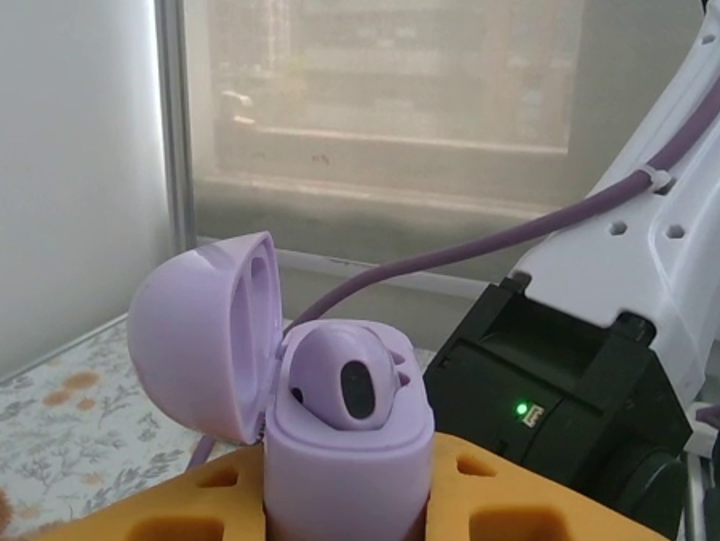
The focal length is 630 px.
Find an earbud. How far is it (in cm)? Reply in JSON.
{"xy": [343, 378], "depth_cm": 7.0}
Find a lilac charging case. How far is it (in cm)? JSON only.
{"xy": [346, 492], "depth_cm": 6.7}
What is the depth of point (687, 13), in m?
0.698
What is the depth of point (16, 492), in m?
0.556
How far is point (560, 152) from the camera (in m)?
0.798
